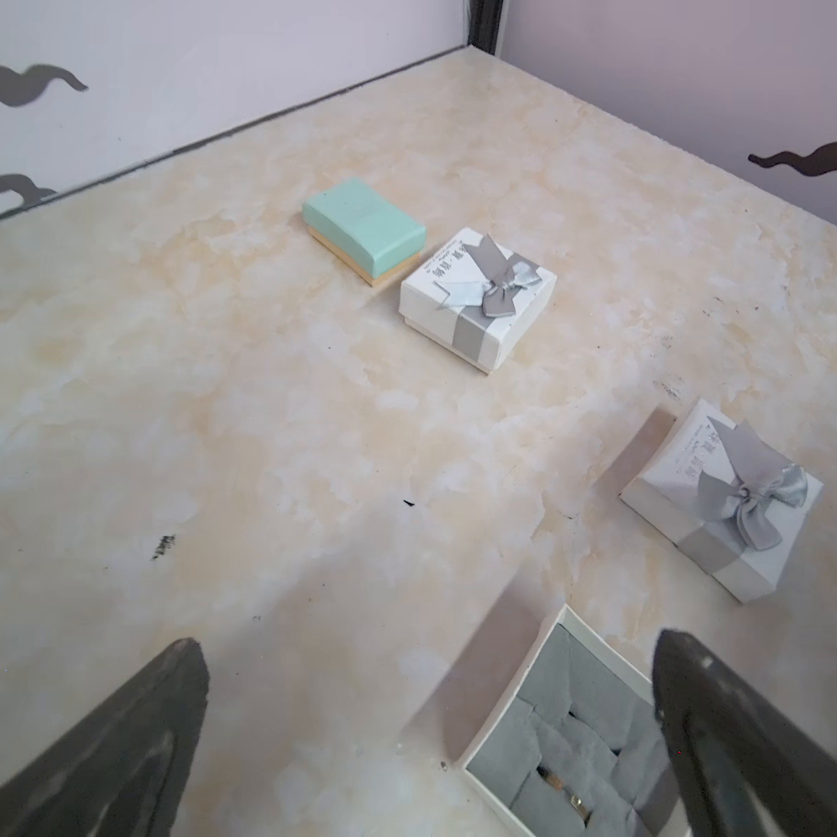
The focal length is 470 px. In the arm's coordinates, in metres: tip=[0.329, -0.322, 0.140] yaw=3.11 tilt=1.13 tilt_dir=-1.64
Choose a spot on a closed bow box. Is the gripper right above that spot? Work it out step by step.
Closed bow box: at (477, 298)
Going straight down, the gripper lands at: (403, 726)
Offset right in the image ~ 0.038 m
Offset up in the image ~ 0.202 m
Image right, in the arm's axes = (cos(yaw), sin(yaw)) = (cos(3.11), sin(3.11)) = (-1.000, 0.032)
Image up, in the arm's axes = (-sin(yaw), cos(yaw)) = (-0.032, -1.000)
Move = offset right * image right + offset up * image up = 0.038 * (-1.000, 0.032) + 0.202 * (-0.032, -1.000) = (-0.044, -0.201) m
Goal = tip + move = (0.329, -0.322) + (-0.044, -0.201) = (0.285, -0.523) m
Length of the move = sqrt((-0.044)**2 + (-0.201)**2) = 0.206 m
Lined up (within 0.02 m)? 0.206 >= 0.02, so no
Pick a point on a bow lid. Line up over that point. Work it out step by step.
Bow lid: at (721, 500)
Going straight down, the gripper lands at: (403, 726)
Offset right in the image ~ 0.157 m
Offset up in the image ~ 0.088 m
Image right, in the arm's axes = (cos(yaw), sin(yaw)) = (cos(3.11), sin(3.11)) = (-1.000, 0.032)
Image up, in the arm's axes = (-sin(yaw), cos(yaw)) = (-0.032, -1.000)
Move = offset right * image right + offset up * image up = 0.157 * (-1.000, 0.032) + 0.088 * (-0.032, -1.000) = (-0.160, -0.083) m
Goal = tip + move = (0.329, -0.322) + (-0.160, -0.083) = (0.169, -0.405) m
Length of the move = sqrt((-0.160)**2 + (-0.083)**2) = 0.180 m
Lined up before moving (within 0.02 m)? 0.180 >= 0.02, so no
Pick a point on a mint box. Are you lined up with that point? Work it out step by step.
Mint box: at (365, 228)
Going straight down, the gripper lands at: (403, 726)
Offset right in the image ~ -0.036 m
Offset up in the image ~ 0.273 m
Image right, in the arm's axes = (cos(yaw), sin(yaw)) = (cos(3.11), sin(3.11)) = (-1.000, 0.032)
Image up, in the arm's axes = (-sin(yaw), cos(yaw)) = (-0.032, -1.000)
Move = offset right * image right + offset up * image up = -0.036 * (-1.000, 0.032) + 0.273 * (-0.032, -1.000) = (0.027, -0.274) m
Goal = tip + move = (0.329, -0.322) + (0.027, -0.274) = (0.356, -0.596) m
Length of the move = sqrt(0.027**2 + (-0.274)**2) = 0.275 m
Lined up (within 0.02 m)? 0.275 >= 0.02, so no
